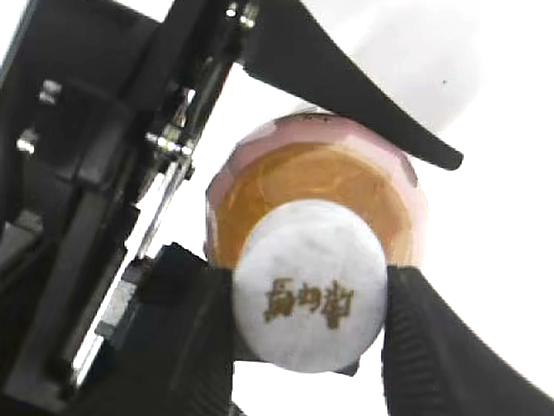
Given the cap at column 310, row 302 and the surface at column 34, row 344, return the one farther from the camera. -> the surface at column 34, row 344
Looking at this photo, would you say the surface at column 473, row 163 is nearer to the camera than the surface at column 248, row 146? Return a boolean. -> false
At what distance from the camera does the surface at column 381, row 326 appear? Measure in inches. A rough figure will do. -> 4in
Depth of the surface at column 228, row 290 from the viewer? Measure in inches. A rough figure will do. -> 4in
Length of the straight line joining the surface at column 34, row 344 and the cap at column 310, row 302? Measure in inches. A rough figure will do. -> 4in
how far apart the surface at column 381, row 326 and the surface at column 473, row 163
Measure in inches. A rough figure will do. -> 9in
